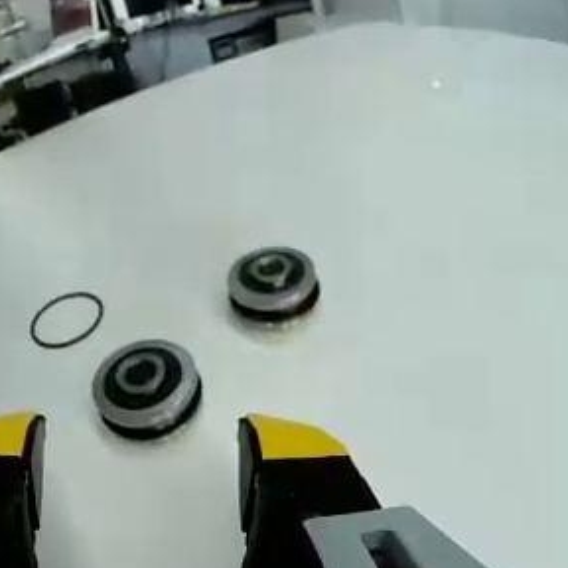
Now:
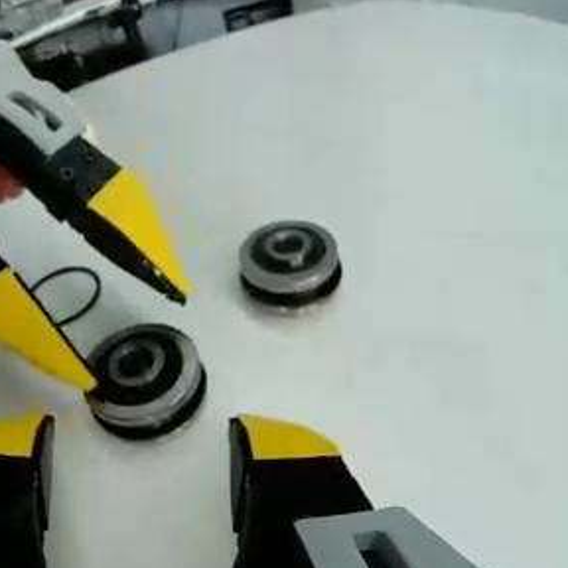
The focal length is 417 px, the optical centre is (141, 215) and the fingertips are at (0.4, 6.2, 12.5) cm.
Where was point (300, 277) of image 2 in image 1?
[283, 296]
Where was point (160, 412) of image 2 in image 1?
[162, 415]
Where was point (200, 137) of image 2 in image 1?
[189, 168]
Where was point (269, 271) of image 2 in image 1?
[255, 291]
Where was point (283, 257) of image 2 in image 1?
[267, 279]
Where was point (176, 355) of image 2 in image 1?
[176, 366]
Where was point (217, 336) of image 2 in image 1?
[210, 350]
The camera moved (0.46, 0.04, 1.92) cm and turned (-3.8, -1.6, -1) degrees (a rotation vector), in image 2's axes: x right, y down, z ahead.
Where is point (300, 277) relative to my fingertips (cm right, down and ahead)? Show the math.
In image 1: (283, 296)
Lens distortion: small
Without the rotation = (283, 296) rotated by (3.8, 1.6, 1) degrees = (293, 271)
Parallax in x = 293 - 300 = -7 px, too small to triangulate
Depth by eye ~ 14.7 cm
Right of the camera ~ 6.0 cm
Down from the camera ~ 2.3 cm
From the fingertips = (right, down, depth) - fingertips = (6.0, 2.3, 14.7) - (0.4, 6.2, 12.5) = (5.6, -3.9, 2.2) cm
Between the fingers? no
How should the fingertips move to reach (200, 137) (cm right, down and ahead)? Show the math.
In image 1: (189, 168)
Lens distortion: small
Without the rotation = (189, 168) rotated by (3.8, 1.6, 1) degrees = (202, 140)
Parallax in y = 140 - 137 = 3 px, too small to triangulate
Depth by eye ~ 33.3 cm
Right of the camera = (x - centre x) * depth / focal length = (200 - 141) * 33.3 / 417 = 4.7 cm
Down from the camera = (y - centre y) * depth / focal length = (137 - 215) * 33.3 / 417 = -6.2 cm
From the fingertips = (right, down, depth) - fingertips = (4.7, -6.2, 33.3) - (0.4, 6.2, 12.5) = (4.3, -12.4, 20.8) cm
Between the fingers? no
